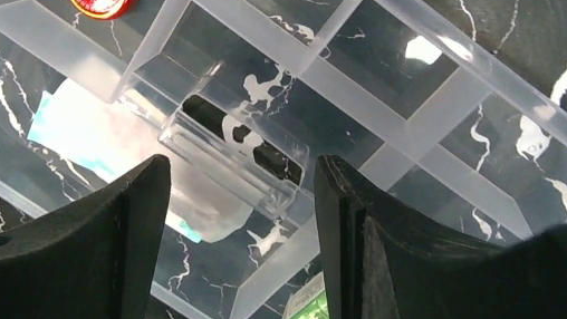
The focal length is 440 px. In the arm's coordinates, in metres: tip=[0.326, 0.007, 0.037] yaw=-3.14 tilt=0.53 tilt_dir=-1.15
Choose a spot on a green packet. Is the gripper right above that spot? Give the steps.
Green packet: pixel (305, 317)
Spot straight below the gripper: (258, 130)
Gap right in the image ≈ 0.024 m
Gap up in the image ≈ -0.073 m
Image right, in the arm's axes = (cos(yaw), sin(yaw)) = (cos(-3.14), sin(-3.14)) = (-1.000, -0.002)
Image up, in the arm's axes = (-sin(yaw), cos(yaw)) = (0.002, -1.000)
Move = gap right × image right + gap up × image up = 0.024 × (-1.000, -0.002) + (-0.073) × (0.002, -1.000) = (-0.024, 0.073) m
Target = tip + move = (0.326, 0.007) + (-0.024, 0.073) = (0.302, 0.080) m
Distance to move = √((-0.024)² + 0.073²) = 0.077 m
Lined up (within 0.02 m)? 0.077 ≥ 0.02, so no
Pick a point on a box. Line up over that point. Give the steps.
Box: pixel (253, 66)
Spot straight below the gripper: (258, 130)
Gap right in the image ≈ -0.002 m
Gap up in the image ≈ 0.026 m
Image right, in the arm's axes = (cos(yaw), sin(yaw)) = (cos(-3.14), sin(-3.14)) = (-1.000, -0.002)
Image up, in the arm's axes = (-sin(yaw), cos(yaw)) = (0.002, -1.000)
Move = gap right × image right + gap up × image up = -0.002 × (-1.000, -0.002) + 0.026 × (0.002, -1.000) = (0.002, -0.026) m
Target = tip + move = (0.326, 0.007) + (0.002, -0.026) = (0.328, -0.019) m
Distance to move = √(0.002² + (-0.026)²) = 0.026 m
Lined up to begin with (within 0.02 m)? 0.026 ≥ 0.02, so no
